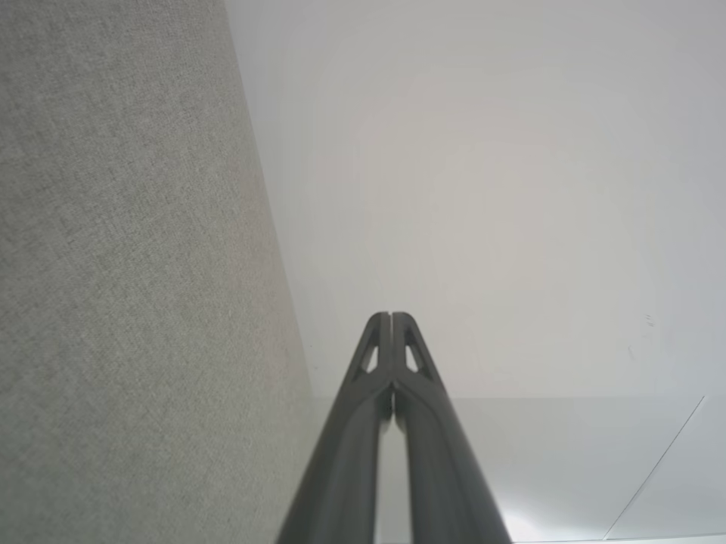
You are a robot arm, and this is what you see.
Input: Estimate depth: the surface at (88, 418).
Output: Around 15.7 cm.
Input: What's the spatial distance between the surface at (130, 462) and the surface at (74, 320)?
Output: ~7.6 cm
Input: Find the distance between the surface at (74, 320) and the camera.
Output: 15.4 cm.
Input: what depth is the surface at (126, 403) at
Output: Around 17.7 cm.
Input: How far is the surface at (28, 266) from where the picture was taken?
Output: 13.8 cm, roughly.
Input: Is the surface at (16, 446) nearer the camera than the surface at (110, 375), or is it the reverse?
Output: Should be the surface at (16, 446).
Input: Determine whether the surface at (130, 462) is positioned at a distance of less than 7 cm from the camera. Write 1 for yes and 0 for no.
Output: 0
